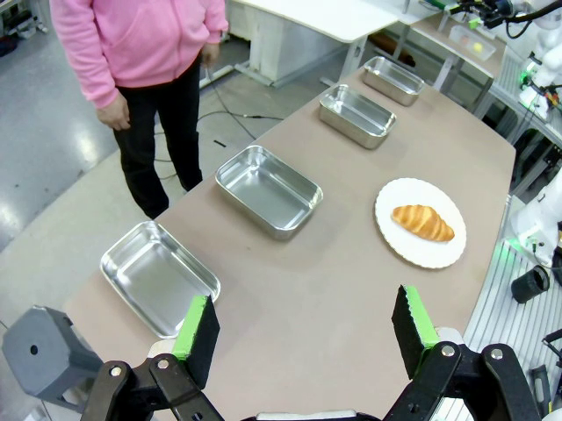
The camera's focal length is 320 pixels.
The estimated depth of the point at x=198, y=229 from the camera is 57.2cm.
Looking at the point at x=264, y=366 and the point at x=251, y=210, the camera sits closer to the point at x=264, y=366.
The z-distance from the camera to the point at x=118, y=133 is 97.6cm.
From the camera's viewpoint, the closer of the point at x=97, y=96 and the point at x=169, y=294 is the point at x=169, y=294.
